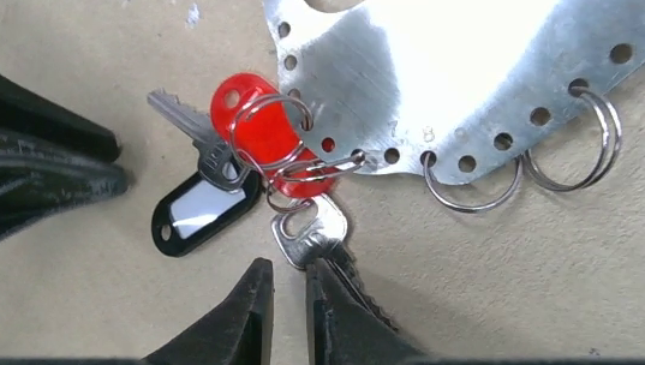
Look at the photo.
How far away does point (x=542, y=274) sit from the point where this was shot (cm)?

Roughly 12.7 centimetres.

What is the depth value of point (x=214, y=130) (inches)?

6.6 inches from the camera.

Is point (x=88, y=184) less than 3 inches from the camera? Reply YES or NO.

NO

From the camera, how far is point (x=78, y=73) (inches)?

7.9 inches, roughly.

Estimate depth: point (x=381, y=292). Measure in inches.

Close to 5.8 inches.

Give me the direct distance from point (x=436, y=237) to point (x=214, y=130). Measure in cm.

Somewhere around 7.8 centimetres.

